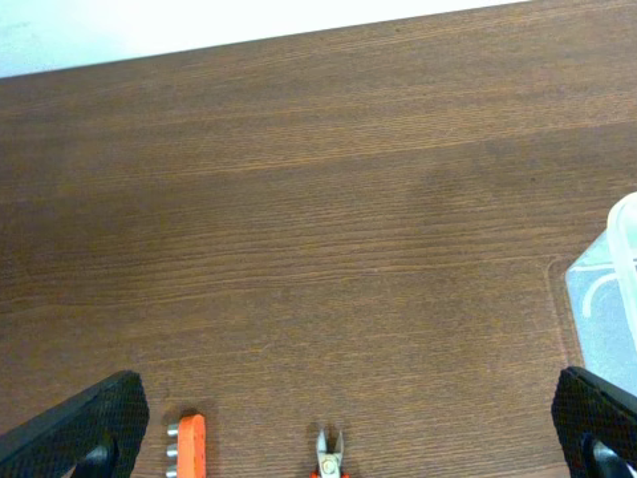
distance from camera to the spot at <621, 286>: 18.7 centimetres
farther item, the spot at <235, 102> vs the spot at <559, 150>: the spot at <235, 102>
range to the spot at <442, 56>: 38.0 centimetres
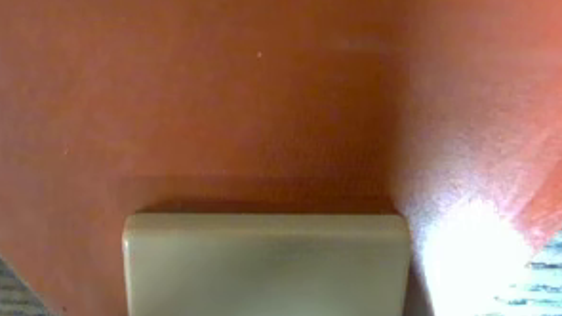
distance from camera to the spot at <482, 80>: 7.5 centimetres
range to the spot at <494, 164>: 8.1 centimetres
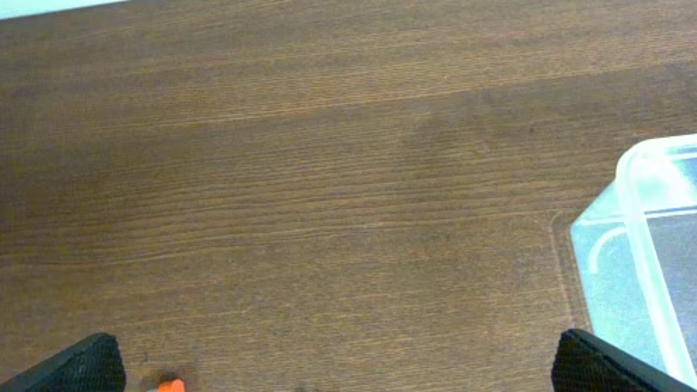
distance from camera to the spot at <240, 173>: 34.7 centimetres
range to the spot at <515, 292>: 29.7 centimetres
